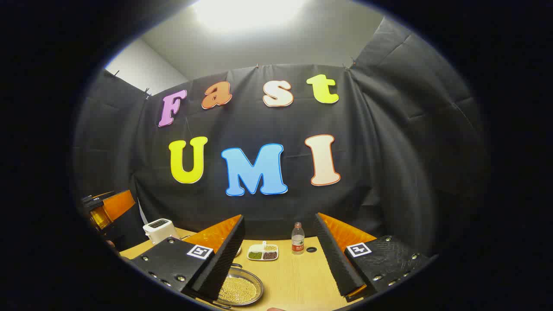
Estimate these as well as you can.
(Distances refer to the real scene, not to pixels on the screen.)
How far is point (x=364, y=221) to point (x=336, y=202)? Round it. Write numbers in words. Answer: eleven inches
What is the distance between point (x=329, y=138) and point (x=388, y=133), measured point to point? Round it. Write numbers in words. Answer: thirteen inches
How far off is point (x=201, y=125) from point (x=274, y=116)? Round it. Write numbers in words. Answer: seventeen inches
Is point (x=201, y=125) nearer than 40 inches to the camera or not? Return a boolean. Answer: true
